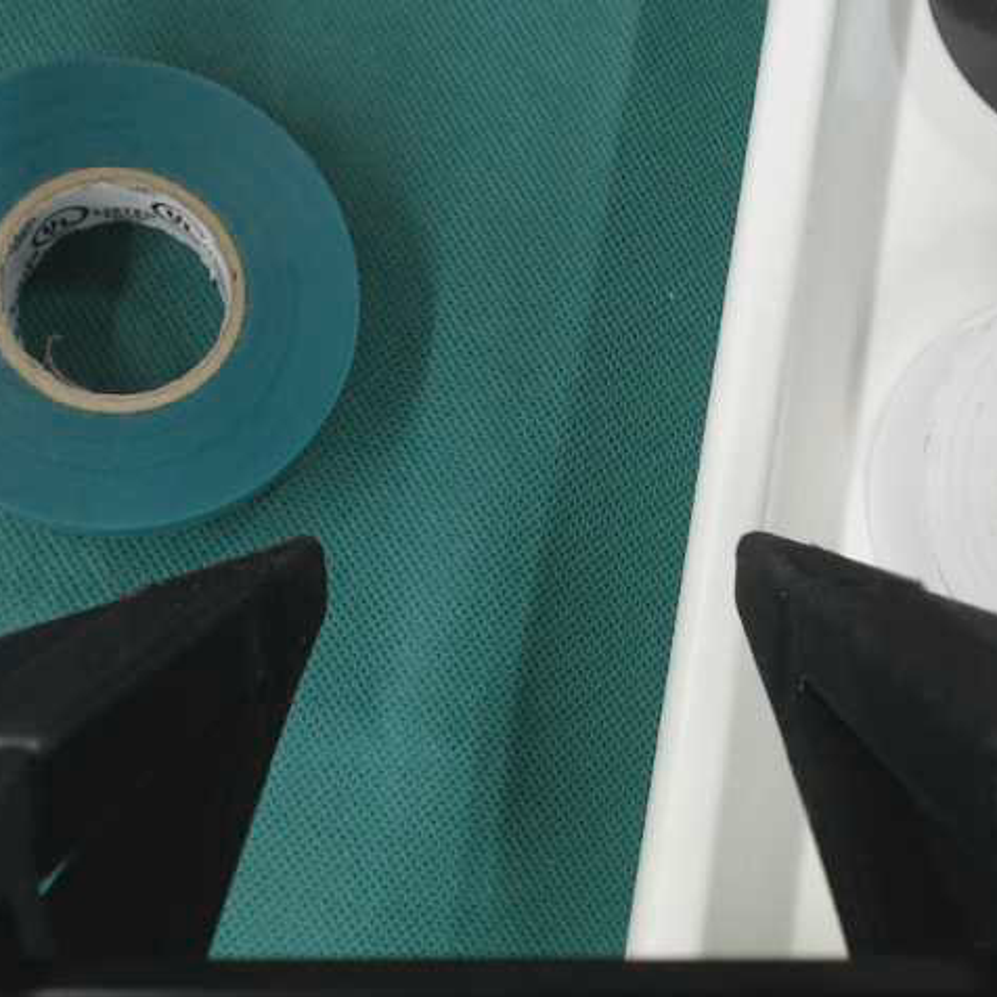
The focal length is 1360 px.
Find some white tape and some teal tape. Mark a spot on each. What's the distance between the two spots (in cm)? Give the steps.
White tape: pixel (977, 438), depth ≈ 22.6 cm
Teal tape: pixel (116, 438), depth ≈ 19.7 cm
Gap across the image ≈ 13.4 cm
Depth gap = 22.6 - 19.7 = 2.9 cm
Total distance = √(gap across the image² + depth gap²) = √(13.4² + 2.9²) = 13.7 cm
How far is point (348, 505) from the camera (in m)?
0.222
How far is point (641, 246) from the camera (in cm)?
23.9
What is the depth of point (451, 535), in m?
0.225
